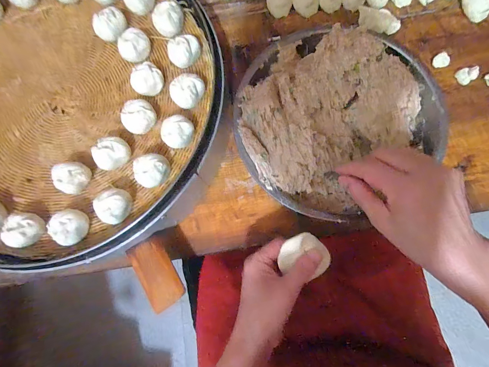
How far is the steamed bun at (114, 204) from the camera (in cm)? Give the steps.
Endpoints: (92, 206), (132, 206)
Physical size ≈ 4.9 cm
Size in the image = 132 − 92 = 40 px
Focal length ≈ 280 px
Depth = focal length × physical size / size in the image = 280 × 4.9 / 40 = 34.3 cm
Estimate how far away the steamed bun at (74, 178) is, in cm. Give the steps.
Endpoints: (50, 177), (92, 177)
Physical size ≈ 5.3 cm
Size in the image = 92 − 50 = 42 px
Depth = focal length × physical size / size in the image = 280 × 5.3 / 42 = 35.3 cm
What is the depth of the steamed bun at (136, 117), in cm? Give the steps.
Endpoints: (120, 117), (156, 117)
Physical size ≈ 4.8 cm
Size in the image = 156 − 120 = 36 px
Depth = focal length × physical size / size in the image = 280 × 4.8 / 36 = 37.3 cm
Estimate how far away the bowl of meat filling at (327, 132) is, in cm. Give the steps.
Endpoints: (234, 122), (448, 122)
Physical size ≈ 28.4 cm
Size in the image = 448 − 234 = 214 px
Depth = focal length × physical size / size in the image = 280 × 28.4 / 214 = 37.2 cm
